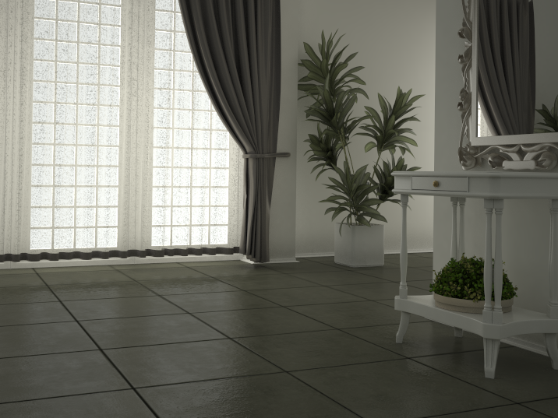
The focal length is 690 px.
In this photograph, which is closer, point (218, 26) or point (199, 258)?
point (218, 26)

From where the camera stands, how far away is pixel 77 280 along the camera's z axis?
488 cm

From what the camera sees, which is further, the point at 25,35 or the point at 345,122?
the point at 345,122

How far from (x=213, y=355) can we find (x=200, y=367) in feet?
0.65

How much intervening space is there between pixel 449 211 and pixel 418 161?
3455 millimetres

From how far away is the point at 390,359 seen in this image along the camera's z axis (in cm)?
301

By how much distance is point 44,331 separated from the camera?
3.32 metres

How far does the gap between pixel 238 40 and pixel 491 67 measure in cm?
273

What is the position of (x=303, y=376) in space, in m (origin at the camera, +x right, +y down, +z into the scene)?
(0.09, 0.65, 2.72)

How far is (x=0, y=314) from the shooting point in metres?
3.68

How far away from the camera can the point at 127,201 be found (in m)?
5.40

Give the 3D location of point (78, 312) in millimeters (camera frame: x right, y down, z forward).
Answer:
(-1110, 572, 3792)

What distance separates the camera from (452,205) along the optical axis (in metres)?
3.42

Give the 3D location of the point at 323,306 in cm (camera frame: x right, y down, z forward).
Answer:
(26, 58, 415)

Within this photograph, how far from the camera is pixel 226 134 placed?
5.83 metres

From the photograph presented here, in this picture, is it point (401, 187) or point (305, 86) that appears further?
point (305, 86)

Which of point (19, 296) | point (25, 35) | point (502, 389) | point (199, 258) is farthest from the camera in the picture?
point (199, 258)

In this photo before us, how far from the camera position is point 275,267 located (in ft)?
19.0

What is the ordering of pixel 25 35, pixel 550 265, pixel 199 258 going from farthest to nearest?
pixel 199 258 > pixel 25 35 > pixel 550 265

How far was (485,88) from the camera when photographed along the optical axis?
11.1ft

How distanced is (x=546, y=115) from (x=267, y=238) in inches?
124

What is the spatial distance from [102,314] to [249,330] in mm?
872

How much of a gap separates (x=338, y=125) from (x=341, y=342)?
2974 millimetres
